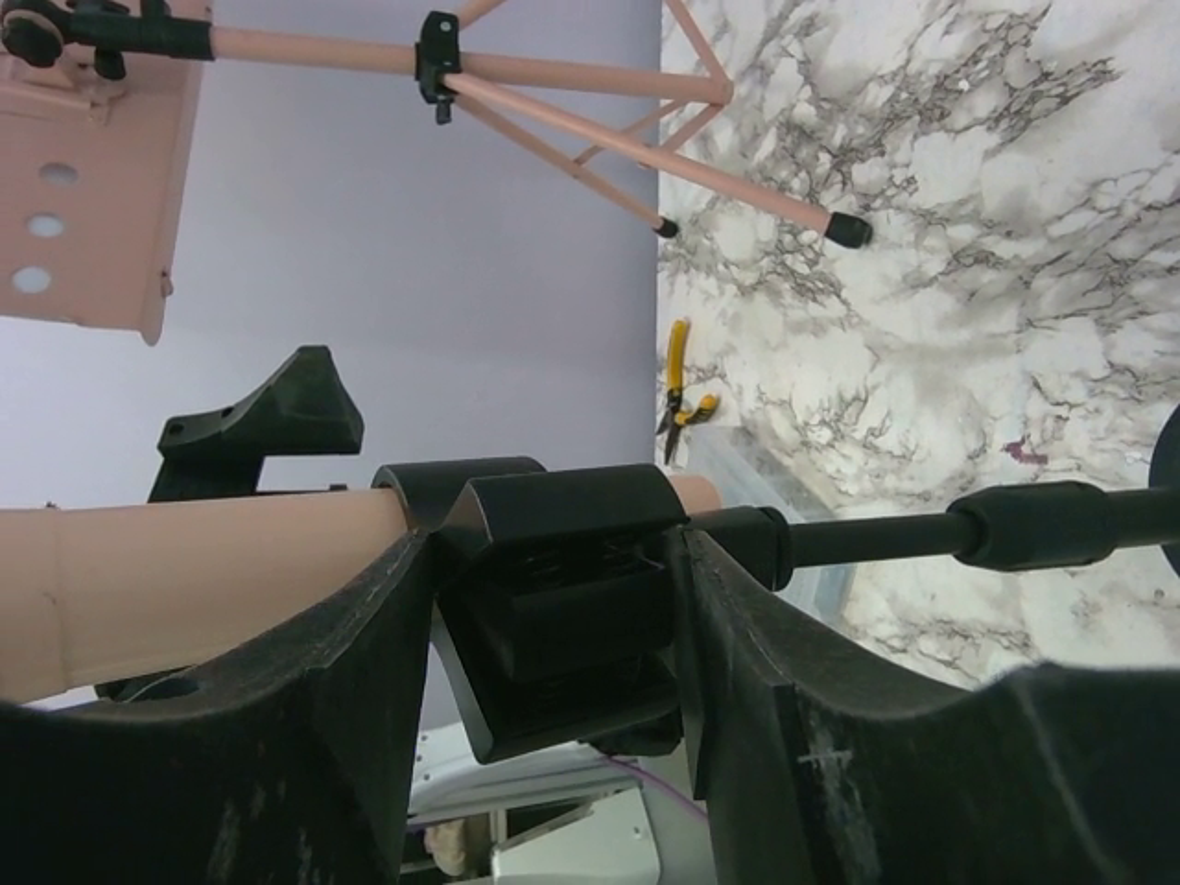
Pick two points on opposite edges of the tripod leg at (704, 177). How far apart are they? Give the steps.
Real span: about 30.6 cm
Edge pixels: (445, 82), (869, 238)
Span in pixels = sqrt((869 - 445)^2 + (238 - 82)^2) = 452 px
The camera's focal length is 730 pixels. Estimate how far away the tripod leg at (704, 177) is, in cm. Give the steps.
Distance = focal length * real span / span in pixels = 730 * 30.6 / 452 = 49.4 cm
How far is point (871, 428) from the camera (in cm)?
47.1
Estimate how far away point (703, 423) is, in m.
0.722
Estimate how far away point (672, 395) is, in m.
0.775
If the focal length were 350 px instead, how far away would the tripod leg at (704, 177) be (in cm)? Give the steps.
Distance = focal length * real span / span in pixels = 350 * 30.6 / 452 = 23.7 cm
